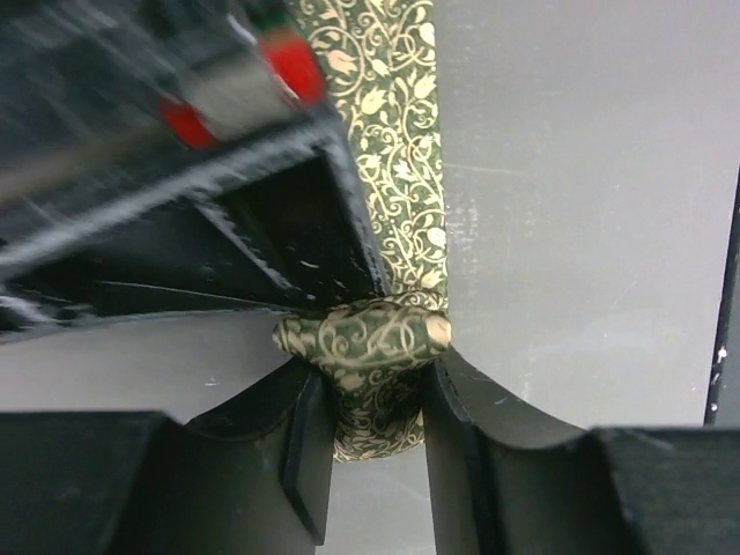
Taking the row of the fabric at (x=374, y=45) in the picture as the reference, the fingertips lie below it.
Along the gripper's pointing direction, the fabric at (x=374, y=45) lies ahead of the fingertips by 0.06 metres.
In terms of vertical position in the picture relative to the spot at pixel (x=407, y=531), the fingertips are further up.
